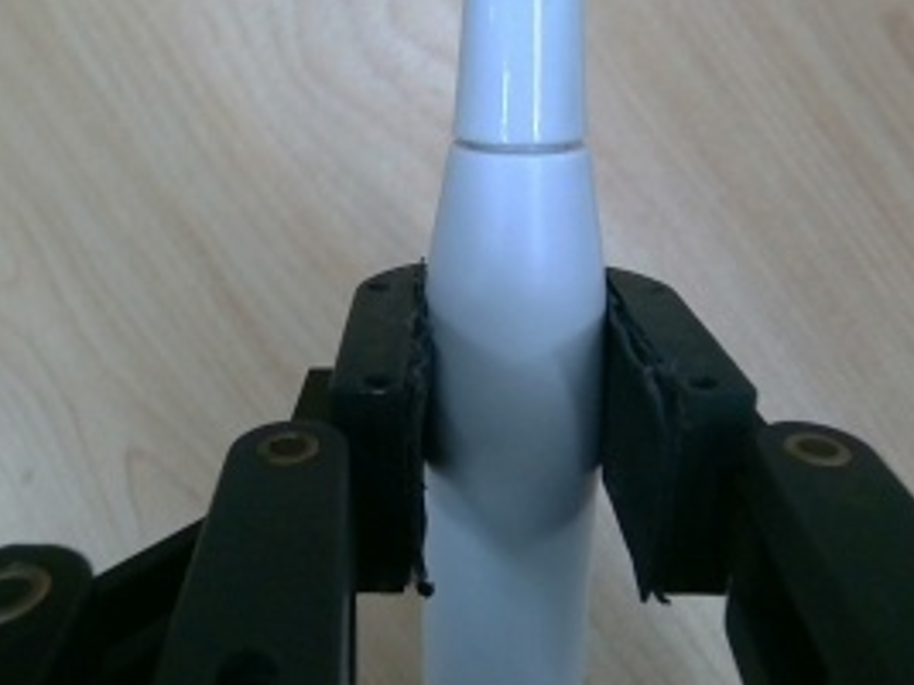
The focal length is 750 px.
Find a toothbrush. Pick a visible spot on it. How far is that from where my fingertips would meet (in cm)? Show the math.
Where the fingertips would meet: at (506, 323), depth ≈ 11.2 cm
Toothbrush: at (515, 265), depth ≈ 8.1 cm
Forward = object depth - fingertip depth = 8.1 - 11.2 = -3.1 cm
Right of the fingertips ≈ -0.1 cm
Down from the fingertips ≈ -0.8 cm
Straight-line distance = √(forward² + right² + down²) = √((-3.1)² + (-0.1)² + (-0.8)²) = 3.2 cm
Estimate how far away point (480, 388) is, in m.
0.09
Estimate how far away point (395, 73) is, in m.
0.19
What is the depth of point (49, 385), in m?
0.19
